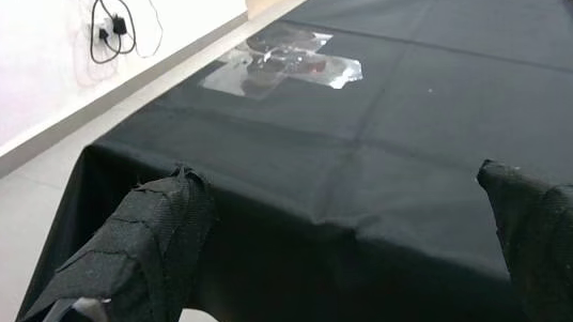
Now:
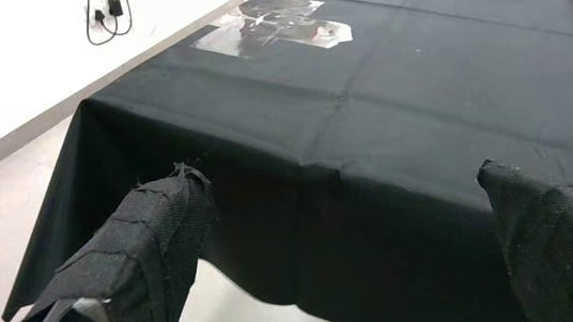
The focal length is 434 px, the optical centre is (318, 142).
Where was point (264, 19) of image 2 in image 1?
[272, 55]
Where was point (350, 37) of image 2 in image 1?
[359, 76]
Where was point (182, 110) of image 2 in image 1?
[189, 158]
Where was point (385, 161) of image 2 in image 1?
[401, 218]
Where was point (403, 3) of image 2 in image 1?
[412, 38]
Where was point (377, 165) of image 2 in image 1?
[393, 223]
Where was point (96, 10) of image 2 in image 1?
[100, 28]
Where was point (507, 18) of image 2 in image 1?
[518, 55]
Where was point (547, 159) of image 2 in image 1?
hidden
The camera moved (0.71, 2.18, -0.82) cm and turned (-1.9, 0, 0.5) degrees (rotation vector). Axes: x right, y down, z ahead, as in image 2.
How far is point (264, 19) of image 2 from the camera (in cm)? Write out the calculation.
Same point in image 1: (272, 55)
Lens distortion: small
Without the rotation = (272, 55) rotated by (1.9, 0, -0.5) degrees = (271, 40)
Disparity in y = 40 - 19 = 21 px
Pixels from centre = 40 - 142 = -102 px
Depth = (focal length × move down - pixels from centre × move ahead) / disparity = (434 × 2.18 - (-102) × (-0.82)) / 21 = (946.12 - 83.64) / 21 = 862.48 / 21 = 41.1 cm
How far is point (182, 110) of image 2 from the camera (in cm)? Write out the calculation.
Same point in image 1: (189, 158)
Lens distortion: small
Without the rotation = (189, 158) rotated by (1.9, 0, -0.5) degrees = (189, 145)
Disparity in y = 145 - 110 = 35 px
Pixels from centre = 145 - 142 = 3 px
Depth = (focal length × move down - pixels from centre × move ahead) / disparity = (434 × 2.18 - 3 × (-0.82)) / 35 = (946.12 - (-2.46)) / 35 = 948.58 / 35 = 27.1 cm
